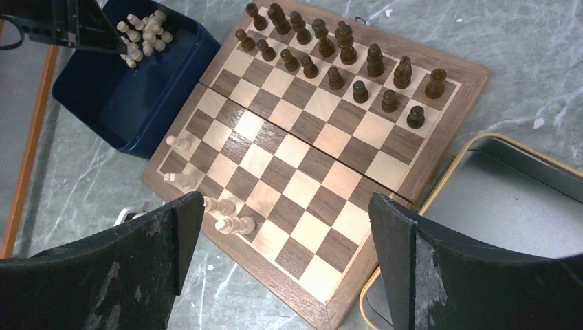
Is the board at (282, 134) beyond where the jaws end up after a 30 cm advance along their pointing direction? Yes or no? no
Need depth of the dark blue tray at (126, 101) from the camera. Use cm. Number only. 44
Which direction and how far sideways to align the fingertips with the dark blue tray at (126, 101), in cm? 25 left
In which direction and by how much should the end effector translate sideways to align with the board at (282, 134), in cm? 1 left
